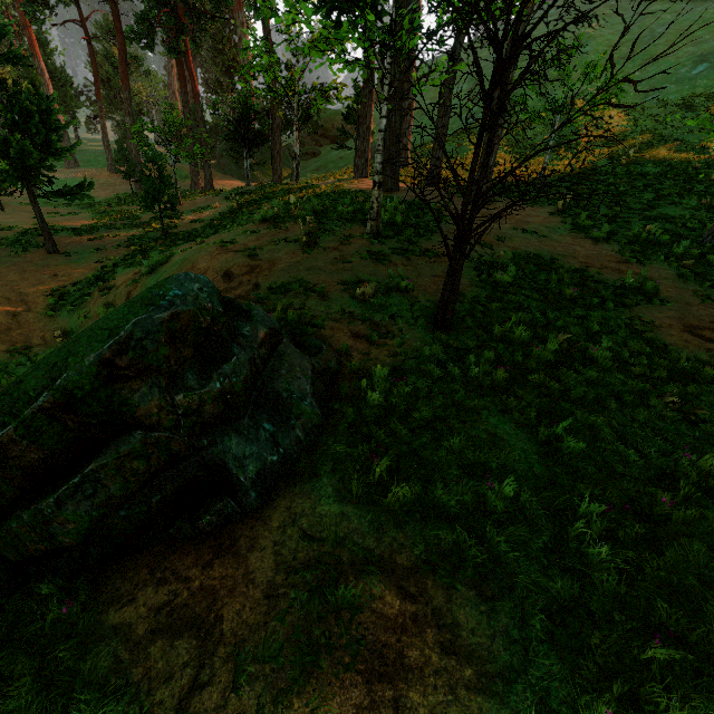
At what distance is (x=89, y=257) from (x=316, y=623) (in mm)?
19104

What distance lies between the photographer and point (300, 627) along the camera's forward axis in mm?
2656

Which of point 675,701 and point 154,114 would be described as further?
point 154,114

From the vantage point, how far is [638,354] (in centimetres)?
569

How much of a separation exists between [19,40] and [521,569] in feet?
231

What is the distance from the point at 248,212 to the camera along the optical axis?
59.5ft

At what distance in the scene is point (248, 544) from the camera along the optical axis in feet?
10.7

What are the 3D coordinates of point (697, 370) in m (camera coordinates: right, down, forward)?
(5.05, 0.21, 5.29)

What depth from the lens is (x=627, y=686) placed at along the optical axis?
2.26 meters

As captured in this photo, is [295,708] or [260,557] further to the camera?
[260,557]

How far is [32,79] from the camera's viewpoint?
14.3m

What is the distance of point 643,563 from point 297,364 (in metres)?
3.89

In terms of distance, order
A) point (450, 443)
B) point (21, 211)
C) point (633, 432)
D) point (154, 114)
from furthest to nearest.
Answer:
point (154, 114) > point (21, 211) > point (633, 432) > point (450, 443)

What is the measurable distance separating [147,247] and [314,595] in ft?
56.6

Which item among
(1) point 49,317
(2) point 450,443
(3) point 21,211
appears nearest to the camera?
(2) point 450,443

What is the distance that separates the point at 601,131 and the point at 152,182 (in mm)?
27587

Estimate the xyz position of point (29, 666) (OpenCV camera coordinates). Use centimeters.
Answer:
(-254, 240, 277)

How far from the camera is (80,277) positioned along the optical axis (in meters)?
14.4

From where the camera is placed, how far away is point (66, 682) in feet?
8.63

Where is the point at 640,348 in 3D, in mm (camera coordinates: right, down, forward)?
(4545, -134, 5715)

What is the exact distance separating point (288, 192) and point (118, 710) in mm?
22248

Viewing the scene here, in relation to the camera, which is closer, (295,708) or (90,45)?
(295,708)

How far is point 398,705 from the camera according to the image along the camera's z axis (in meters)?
2.34
